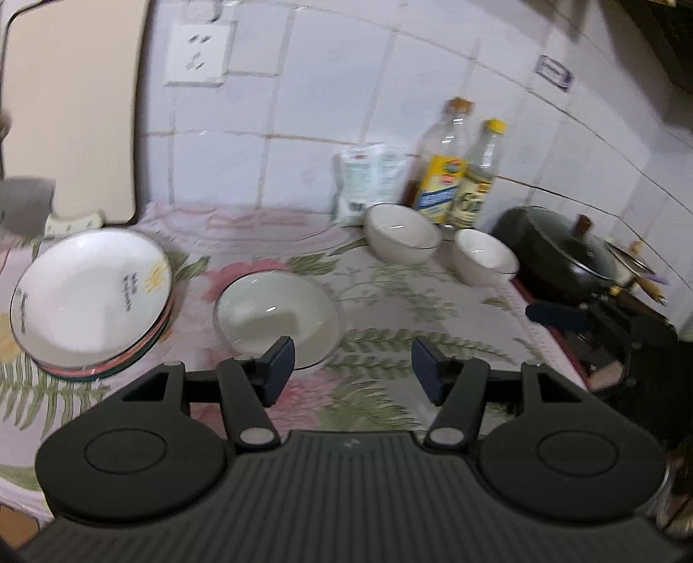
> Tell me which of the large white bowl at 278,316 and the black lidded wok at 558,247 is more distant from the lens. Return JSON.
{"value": "black lidded wok"}
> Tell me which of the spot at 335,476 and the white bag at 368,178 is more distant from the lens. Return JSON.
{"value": "white bag at 368,178"}
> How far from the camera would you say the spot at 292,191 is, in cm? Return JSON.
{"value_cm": 54.1}
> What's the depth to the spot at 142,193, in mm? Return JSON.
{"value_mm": 451}
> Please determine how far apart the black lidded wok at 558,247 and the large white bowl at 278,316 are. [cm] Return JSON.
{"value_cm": 50.4}
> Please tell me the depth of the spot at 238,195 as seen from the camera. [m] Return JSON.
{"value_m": 0.515}
